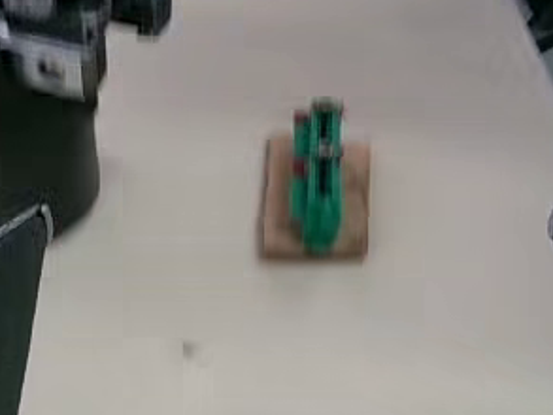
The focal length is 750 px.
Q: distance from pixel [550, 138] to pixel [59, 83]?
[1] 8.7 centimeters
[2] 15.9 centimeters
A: 2
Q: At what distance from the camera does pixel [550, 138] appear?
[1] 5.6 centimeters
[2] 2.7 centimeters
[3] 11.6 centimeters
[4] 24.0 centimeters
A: 4
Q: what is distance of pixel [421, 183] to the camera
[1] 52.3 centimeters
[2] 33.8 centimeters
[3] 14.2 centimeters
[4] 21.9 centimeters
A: 4
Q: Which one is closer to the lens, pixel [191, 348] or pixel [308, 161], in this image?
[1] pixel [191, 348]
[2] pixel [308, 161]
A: 1
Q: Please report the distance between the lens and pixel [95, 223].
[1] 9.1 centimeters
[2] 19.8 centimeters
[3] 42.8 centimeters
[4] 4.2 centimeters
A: 2
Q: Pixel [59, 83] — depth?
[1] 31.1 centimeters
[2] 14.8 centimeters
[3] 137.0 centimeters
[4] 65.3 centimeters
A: 2
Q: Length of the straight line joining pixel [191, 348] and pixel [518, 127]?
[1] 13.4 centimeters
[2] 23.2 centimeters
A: 1
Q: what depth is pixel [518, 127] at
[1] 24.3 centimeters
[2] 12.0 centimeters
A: 1
